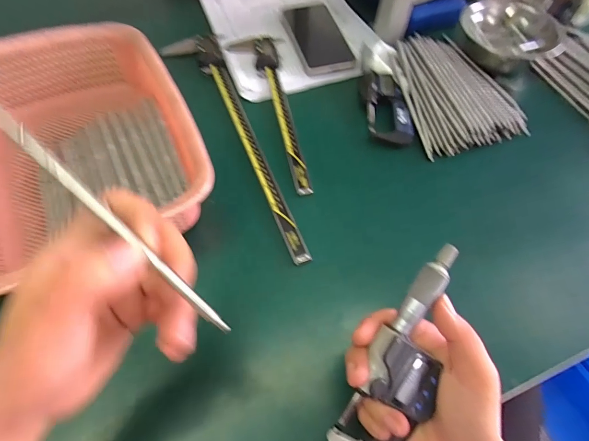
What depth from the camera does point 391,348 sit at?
0.22 meters

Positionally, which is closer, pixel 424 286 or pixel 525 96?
pixel 424 286

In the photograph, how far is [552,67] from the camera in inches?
17.32

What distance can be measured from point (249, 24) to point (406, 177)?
13.13 inches

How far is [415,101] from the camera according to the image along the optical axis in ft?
1.37

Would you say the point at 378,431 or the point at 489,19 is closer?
the point at 378,431

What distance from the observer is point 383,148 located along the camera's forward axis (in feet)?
1.34

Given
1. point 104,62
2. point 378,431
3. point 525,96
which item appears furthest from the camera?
point 525,96

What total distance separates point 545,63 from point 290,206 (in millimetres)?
390

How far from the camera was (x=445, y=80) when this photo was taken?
16.18 inches

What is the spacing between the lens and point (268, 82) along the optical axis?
0.45 meters

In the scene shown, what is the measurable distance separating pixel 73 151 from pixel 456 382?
405 mm

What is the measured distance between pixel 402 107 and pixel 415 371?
0.31 metres

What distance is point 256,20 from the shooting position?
1.678 feet

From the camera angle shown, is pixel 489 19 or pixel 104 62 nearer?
pixel 104 62

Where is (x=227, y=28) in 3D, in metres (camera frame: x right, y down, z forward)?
(-0.100, -0.286, 0.509)

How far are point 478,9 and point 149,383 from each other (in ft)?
1.90

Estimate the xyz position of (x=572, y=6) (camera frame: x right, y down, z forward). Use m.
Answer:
(0.392, -0.301, 0.483)

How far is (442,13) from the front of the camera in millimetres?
483

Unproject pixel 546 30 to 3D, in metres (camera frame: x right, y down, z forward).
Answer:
(0.314, -0.237, 0.427)

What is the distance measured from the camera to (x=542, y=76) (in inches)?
17.79

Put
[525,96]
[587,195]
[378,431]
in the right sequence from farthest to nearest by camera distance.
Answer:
[525,96] > [587,195] > [378,431]

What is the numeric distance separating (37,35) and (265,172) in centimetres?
29.2
